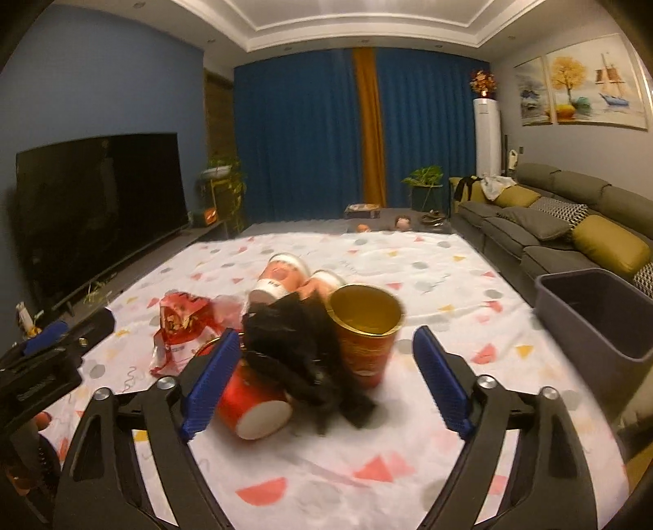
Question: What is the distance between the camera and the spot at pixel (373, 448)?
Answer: 0.5ft

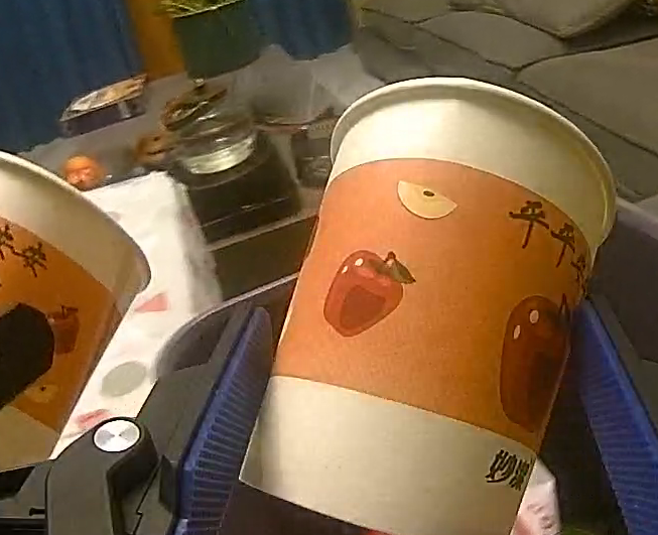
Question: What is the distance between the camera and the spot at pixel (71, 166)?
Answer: 3.9ft

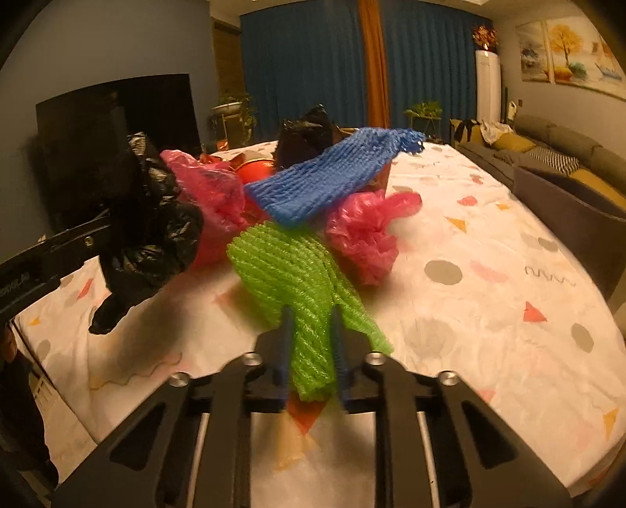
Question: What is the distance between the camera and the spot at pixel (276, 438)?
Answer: 0.3ft

